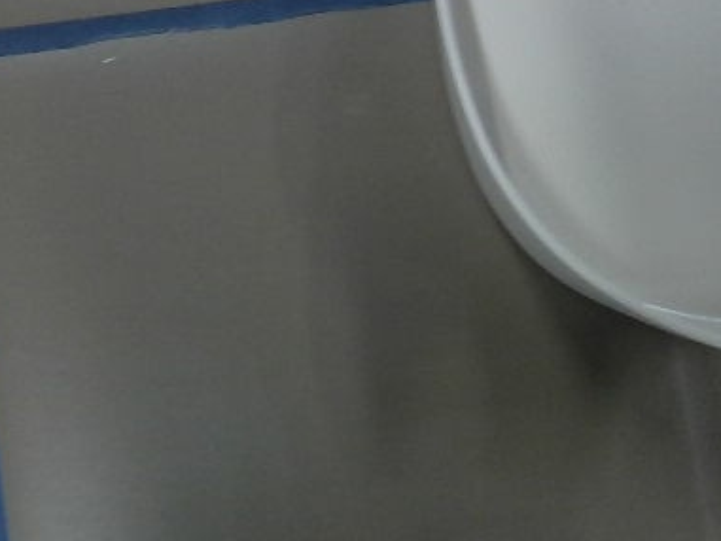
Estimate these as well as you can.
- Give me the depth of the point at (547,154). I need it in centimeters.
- 30.9 centimeters.
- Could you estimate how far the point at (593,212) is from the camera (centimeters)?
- 30.7 centimeters.
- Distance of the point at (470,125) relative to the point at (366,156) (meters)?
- 0.038 meters.
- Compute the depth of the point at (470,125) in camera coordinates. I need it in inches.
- 11.7 inches.
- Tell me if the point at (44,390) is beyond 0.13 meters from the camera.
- Yep.
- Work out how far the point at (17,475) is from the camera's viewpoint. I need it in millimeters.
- 298 millimeters.
